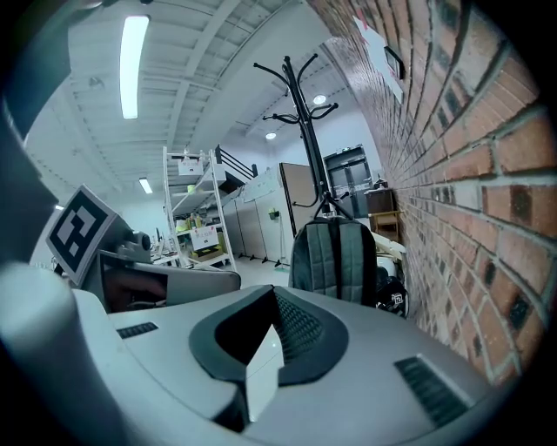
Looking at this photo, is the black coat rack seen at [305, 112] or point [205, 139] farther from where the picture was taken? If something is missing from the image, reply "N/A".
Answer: point [205, 139]
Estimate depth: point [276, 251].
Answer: 248cm
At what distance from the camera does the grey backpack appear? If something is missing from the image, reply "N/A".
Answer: 34cm
